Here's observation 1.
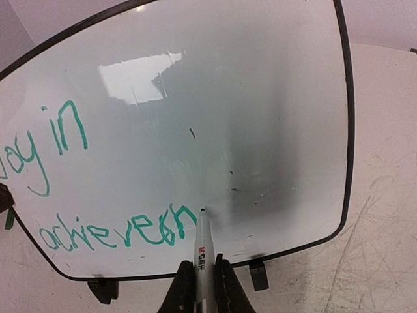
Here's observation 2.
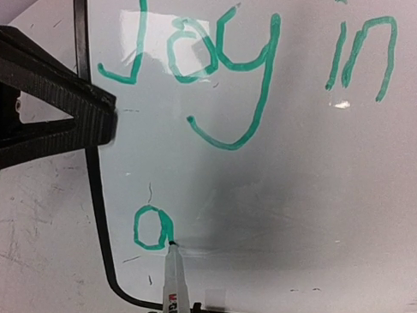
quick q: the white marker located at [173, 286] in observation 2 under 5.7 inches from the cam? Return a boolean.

True

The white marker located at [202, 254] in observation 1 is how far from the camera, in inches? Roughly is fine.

Approximately 4 inches.

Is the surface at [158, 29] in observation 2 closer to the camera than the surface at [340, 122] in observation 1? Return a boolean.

True

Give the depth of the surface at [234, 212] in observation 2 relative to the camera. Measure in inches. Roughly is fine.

Approximately 5 inches.

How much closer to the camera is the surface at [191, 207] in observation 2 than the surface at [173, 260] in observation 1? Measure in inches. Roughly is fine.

2 inches.

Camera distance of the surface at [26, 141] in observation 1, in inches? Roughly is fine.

Approximately 5 inches.

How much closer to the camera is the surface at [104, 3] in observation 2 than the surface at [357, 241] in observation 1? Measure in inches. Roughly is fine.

3 inches.

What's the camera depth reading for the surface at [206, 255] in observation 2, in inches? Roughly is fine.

Approximately 6 inches.

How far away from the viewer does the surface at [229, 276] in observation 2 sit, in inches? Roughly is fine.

Approximately 6 inches.

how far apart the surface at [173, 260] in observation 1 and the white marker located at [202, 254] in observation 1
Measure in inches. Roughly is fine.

Approximately 4 inches.

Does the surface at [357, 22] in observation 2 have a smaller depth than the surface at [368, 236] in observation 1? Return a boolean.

True

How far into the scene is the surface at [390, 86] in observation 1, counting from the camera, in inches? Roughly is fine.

Approximately 11 inches.

